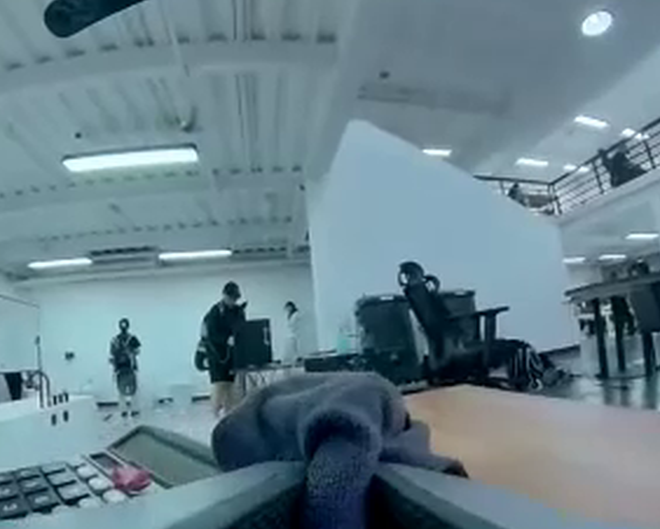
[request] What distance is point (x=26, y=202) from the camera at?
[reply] 3342 mm
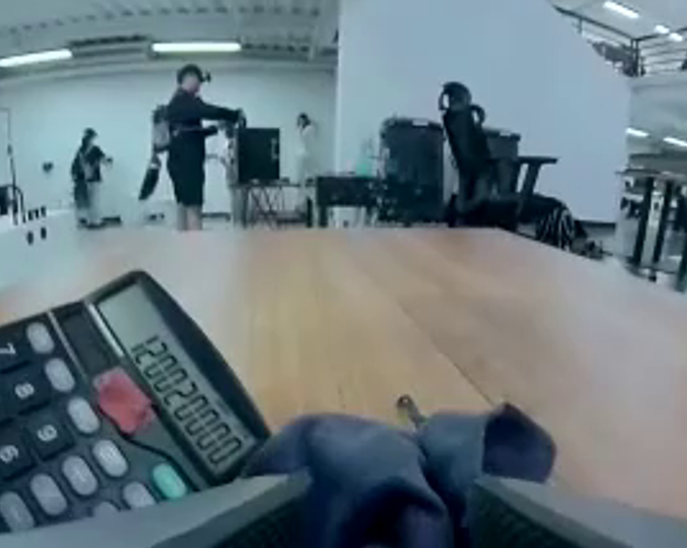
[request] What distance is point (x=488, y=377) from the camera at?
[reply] 275 mm
